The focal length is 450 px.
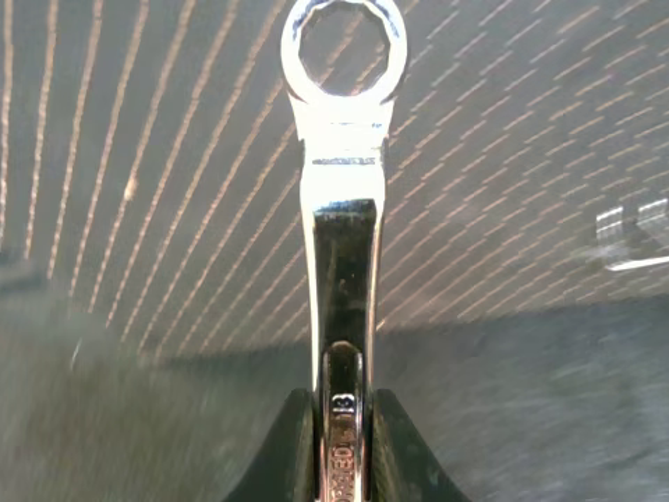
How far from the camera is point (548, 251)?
0.344 meters

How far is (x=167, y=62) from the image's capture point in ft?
0.764

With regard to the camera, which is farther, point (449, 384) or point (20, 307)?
point (20, 307)

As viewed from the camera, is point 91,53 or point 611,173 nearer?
point 91,53

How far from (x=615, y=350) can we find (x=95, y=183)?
1.370 feet

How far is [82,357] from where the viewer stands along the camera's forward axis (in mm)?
500

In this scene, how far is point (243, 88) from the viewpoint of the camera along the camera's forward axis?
0.245 m

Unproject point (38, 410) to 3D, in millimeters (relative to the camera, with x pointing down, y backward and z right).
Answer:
(172, -478, -319)

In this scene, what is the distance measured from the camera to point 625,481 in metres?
0.326

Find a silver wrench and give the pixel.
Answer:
[343, 265]

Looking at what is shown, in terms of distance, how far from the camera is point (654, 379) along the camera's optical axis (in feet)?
1.163

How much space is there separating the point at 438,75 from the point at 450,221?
11.1cm

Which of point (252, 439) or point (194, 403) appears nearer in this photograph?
point (252, 439)

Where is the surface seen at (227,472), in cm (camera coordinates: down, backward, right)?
(19.6, -39.8, -9.5)

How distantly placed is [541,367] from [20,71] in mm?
419

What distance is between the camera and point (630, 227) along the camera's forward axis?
32.4 centimetres

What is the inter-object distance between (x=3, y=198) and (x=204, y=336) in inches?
8.26

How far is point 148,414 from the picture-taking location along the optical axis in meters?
0.445
